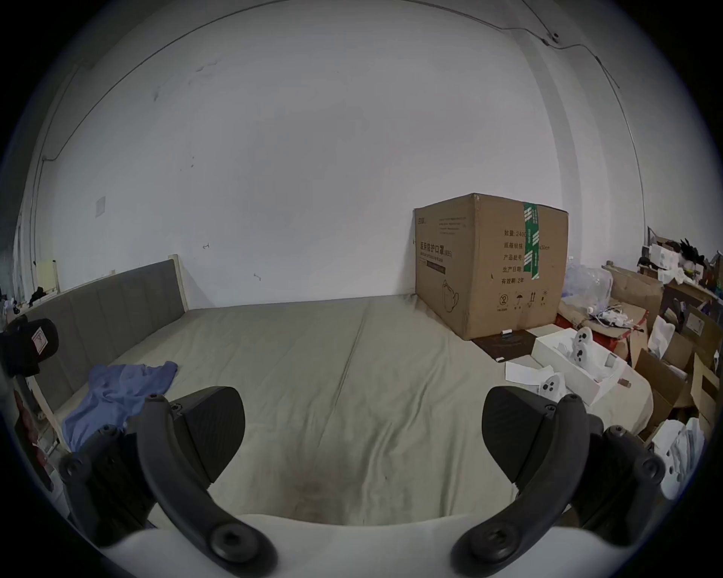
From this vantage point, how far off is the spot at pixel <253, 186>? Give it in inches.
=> 40.5
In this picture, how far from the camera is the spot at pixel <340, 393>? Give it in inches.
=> 18.8
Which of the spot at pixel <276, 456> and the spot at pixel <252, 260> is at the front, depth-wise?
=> spot at pixel <276, 456>
